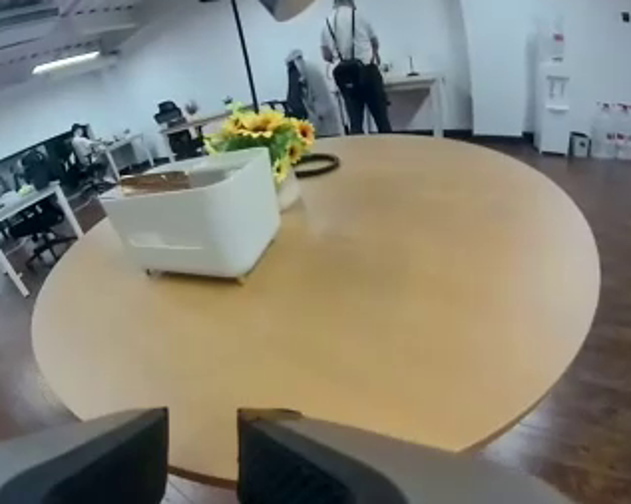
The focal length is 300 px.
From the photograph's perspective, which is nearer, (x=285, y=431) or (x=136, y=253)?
(x=285, y=431)

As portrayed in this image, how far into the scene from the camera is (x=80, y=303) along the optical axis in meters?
0.322

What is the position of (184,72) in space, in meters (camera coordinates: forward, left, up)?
(3.773, 1.737, 2.694)

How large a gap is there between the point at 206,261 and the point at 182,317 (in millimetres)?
69

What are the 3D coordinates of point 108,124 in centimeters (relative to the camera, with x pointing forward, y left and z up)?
(451.1, 370.4, 253.6)

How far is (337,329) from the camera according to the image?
266 millimetres

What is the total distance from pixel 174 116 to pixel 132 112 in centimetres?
190.7

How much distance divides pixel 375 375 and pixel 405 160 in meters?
0.514

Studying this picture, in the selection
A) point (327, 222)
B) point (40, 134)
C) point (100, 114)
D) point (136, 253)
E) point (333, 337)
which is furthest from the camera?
point (100, 114)

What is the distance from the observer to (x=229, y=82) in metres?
3.709

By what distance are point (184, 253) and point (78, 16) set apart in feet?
16.697

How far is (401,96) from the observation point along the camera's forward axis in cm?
330.3

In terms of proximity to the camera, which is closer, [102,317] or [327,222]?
[102,317]

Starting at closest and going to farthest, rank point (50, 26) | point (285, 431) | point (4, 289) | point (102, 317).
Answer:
point (285, 431)
point (102, 317)
point (4, 289)
point (50, 26)

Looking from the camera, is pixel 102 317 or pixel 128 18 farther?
pixel 128 18

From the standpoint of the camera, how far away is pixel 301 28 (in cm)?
321.1

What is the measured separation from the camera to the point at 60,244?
2.296 metres

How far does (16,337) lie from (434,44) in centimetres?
454.9

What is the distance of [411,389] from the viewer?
211mm

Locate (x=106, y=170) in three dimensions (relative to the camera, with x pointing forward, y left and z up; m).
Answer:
(4.094, 3.369, 1.452)

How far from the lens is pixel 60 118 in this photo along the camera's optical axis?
3.678 meters

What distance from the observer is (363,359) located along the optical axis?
0.236 m

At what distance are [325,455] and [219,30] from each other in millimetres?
4605
